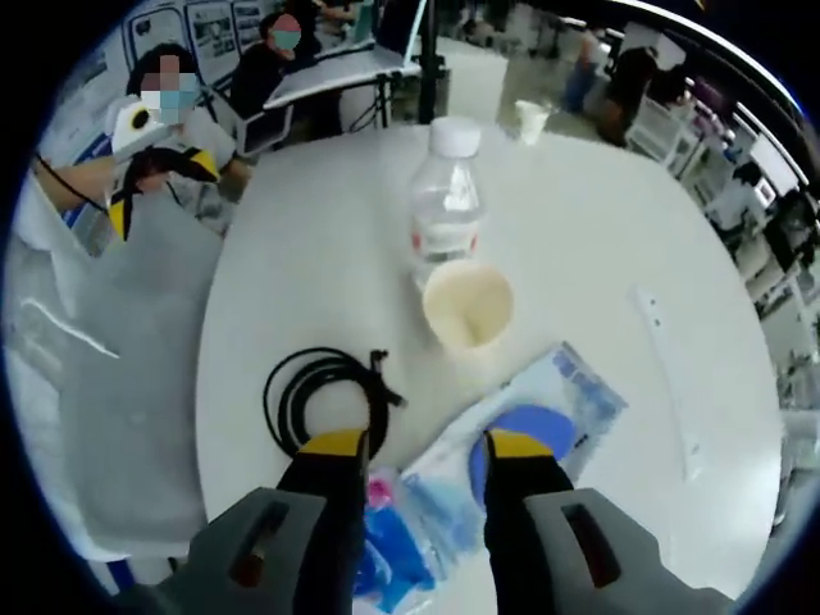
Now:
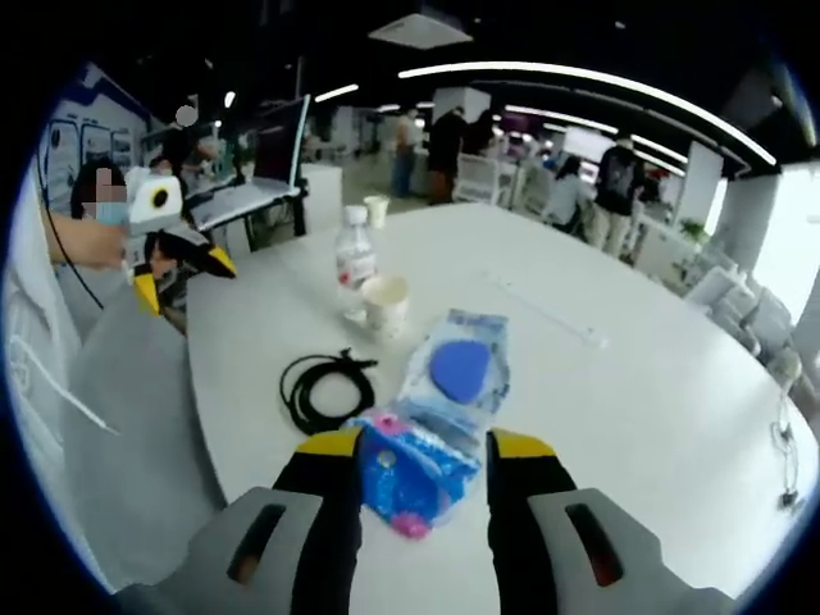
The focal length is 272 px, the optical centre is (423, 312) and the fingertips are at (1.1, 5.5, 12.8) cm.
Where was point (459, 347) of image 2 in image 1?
[539, 418]
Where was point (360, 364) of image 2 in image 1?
[385, 392]
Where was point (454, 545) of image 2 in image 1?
out of view
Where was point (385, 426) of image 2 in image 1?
[375, 489]
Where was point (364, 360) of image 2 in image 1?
[391, 391]
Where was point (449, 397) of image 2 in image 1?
[472, 493]
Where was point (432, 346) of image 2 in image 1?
[502, 403]
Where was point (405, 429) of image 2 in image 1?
[393, 510]
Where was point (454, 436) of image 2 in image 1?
[448, 549]
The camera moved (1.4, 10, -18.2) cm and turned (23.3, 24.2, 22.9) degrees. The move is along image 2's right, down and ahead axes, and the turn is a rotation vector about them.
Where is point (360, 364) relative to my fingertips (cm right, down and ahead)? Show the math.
In image 1: (385, 392)
Lens distortion: small
Without the rotation = (385, 392) rotated by (-23.3, -24.2, -22.9) degrees = (306, 607)
Disparity in y = 607 − 364 = 243 px
Pixels from centre = 607 − 312 = 295 px
Depth = (focal length × move down − pixels from centre × move ahead) / disparity = (272 × 10 − 295 × (-18.2)) / 243 = (2720 − (-5369)) / 243 = 8089 / 243 = 33.3 cm
Right of the camera ≈ -7.9 cm
Down from the camera ≈ 6.6 cm
From the fingertips = (right, down, depth) − fingertips = (-7.9, 6.6, 33.3) − (1.1, 5.5, 12.8) = (-9.0, 1.1, 20.5) cm
Would the fingertips close on that exact spot? no
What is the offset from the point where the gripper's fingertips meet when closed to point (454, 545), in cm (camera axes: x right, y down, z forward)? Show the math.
In image 1: out of view, so can't triangulate
Depth ≈ 18.1 cm
Right of the camera ≈ 2.8 cm
Down from the camera ≈ 21.5 cm
From the fingertips = (right, down, depth) − fingertips = (2.8, 21.5, 18.1) − (1.1, 5.5, 12.8) = (1.7, 16.0, 5.3) cm
Would the fingertips close on that exact spot? no
